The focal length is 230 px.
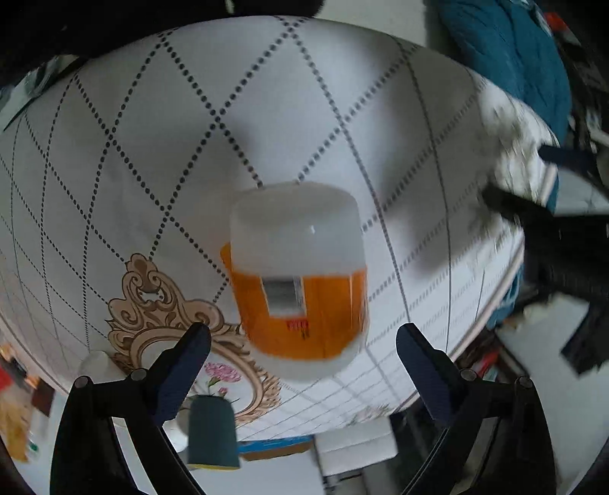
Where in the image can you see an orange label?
(300, 281)

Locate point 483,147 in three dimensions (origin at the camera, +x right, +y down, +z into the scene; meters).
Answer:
(0.130, -0.081, 0.117)

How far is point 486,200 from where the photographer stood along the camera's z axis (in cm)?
14.1

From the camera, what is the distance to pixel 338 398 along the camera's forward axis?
0.307 m

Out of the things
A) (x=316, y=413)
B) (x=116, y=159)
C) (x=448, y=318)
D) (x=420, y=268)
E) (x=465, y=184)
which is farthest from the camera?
(x=316, y=413)

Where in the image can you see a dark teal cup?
[213,430]

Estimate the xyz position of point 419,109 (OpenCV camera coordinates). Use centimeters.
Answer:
(6.7, -8.7, 10.3)

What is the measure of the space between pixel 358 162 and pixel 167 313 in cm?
17.7

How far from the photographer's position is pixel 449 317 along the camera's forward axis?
228mm

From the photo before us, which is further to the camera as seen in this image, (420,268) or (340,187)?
(420,268)

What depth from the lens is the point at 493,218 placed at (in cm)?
15.6

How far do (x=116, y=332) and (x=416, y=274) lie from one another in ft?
0.942

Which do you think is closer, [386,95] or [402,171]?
[386,95]

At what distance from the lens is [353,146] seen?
114mm

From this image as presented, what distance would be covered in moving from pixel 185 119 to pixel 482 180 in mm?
201

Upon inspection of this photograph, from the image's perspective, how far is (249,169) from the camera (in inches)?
4.49

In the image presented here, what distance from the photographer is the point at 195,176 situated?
0.362 ft

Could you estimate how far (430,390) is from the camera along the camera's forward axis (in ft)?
0.228

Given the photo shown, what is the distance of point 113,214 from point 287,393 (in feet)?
0.907
